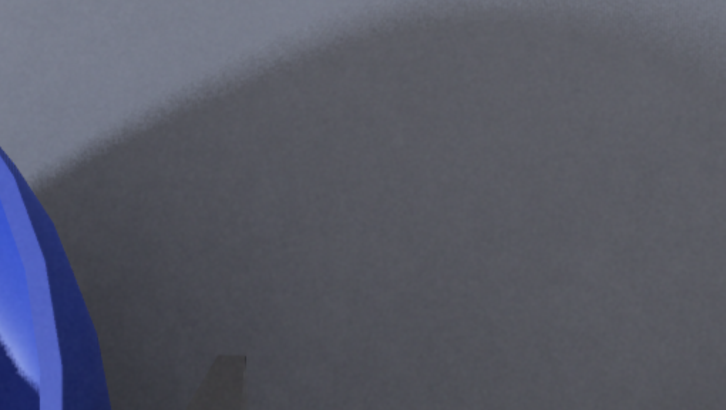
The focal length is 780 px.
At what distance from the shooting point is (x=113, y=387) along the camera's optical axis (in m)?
0.16

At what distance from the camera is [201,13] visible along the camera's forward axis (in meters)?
0.20

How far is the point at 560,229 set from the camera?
0.16 metres

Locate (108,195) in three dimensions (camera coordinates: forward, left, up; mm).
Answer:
(183, 61, 2)

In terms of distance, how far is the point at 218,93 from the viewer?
0.618 ft

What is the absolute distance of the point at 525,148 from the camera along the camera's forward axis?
0.17m

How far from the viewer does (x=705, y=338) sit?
146 mm

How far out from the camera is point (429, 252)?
162 millimetres

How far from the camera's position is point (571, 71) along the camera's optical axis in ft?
0.56

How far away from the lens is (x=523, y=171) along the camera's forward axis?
0.17 meters
